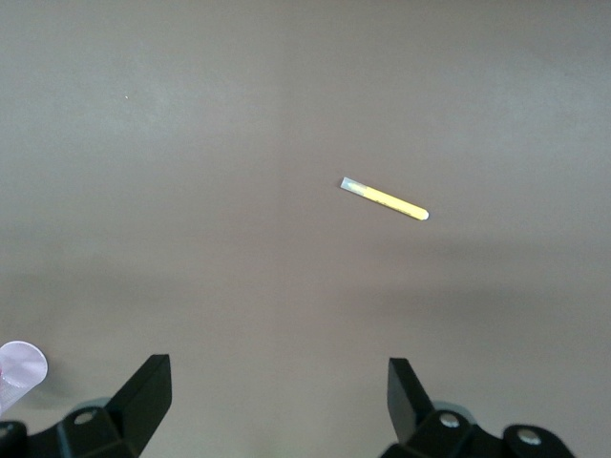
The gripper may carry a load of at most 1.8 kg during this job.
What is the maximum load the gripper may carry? The gripper may carry at most 1.8 kg.
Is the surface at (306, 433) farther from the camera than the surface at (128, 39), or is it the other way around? It's the surface at (306, 433).
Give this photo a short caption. Yellow stick-like object before a gripper
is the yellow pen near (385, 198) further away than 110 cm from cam no
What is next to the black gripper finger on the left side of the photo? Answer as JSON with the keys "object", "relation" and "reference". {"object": "pale cup-like object", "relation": "next to", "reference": "left gripper finger"}
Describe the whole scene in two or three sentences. A plain grey surface fills most of the view, with a slim yellow object with a pale end lying on it. A whitish, round-ended object that looks like a cup is cut off by the left edge. Two black gripper fingers reach in from the bottom.
